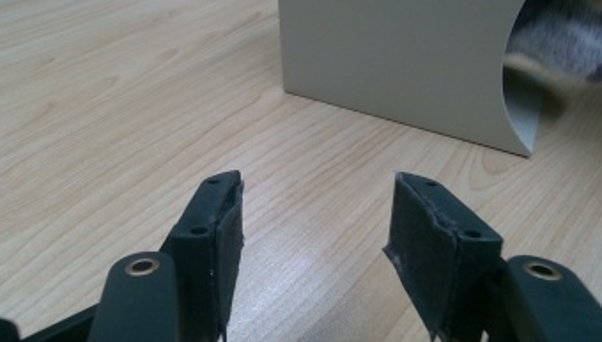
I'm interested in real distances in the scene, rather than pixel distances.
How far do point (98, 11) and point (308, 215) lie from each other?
0.982 ft

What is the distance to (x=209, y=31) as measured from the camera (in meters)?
0.302

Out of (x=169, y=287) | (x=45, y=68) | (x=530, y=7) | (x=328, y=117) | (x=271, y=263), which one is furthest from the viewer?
(x=45, y=68)

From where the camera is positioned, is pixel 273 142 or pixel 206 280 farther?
pixel 273 142

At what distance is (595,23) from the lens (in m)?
0.173

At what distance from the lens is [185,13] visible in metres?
0.330

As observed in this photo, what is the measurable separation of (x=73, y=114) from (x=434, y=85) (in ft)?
0.671

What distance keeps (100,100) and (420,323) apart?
0.218m

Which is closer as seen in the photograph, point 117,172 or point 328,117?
point 117,172

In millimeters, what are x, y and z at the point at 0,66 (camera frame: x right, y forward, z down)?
(-219, 269, -77)

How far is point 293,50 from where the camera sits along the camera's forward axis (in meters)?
0.215

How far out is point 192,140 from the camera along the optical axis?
205 millimetres

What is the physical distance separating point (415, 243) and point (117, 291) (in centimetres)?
6.4

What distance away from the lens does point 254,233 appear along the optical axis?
16.0 cm

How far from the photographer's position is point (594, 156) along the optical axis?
0.193 meters

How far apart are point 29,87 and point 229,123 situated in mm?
148

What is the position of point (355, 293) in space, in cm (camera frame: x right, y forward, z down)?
(2.0, 14.1, 4.5)

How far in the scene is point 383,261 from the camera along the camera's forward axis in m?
0.150

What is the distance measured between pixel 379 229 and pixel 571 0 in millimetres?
128

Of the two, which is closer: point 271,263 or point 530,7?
point 271,263

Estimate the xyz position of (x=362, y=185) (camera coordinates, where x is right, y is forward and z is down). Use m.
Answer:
(0.028, 0.180, 0.007)

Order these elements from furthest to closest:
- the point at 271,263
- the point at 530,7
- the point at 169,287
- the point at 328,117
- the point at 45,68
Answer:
the point at 45,68, the point at 328,117, the point at 530,7, the point at 271,263, the point at 169,287

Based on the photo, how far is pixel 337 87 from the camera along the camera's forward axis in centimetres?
21.7
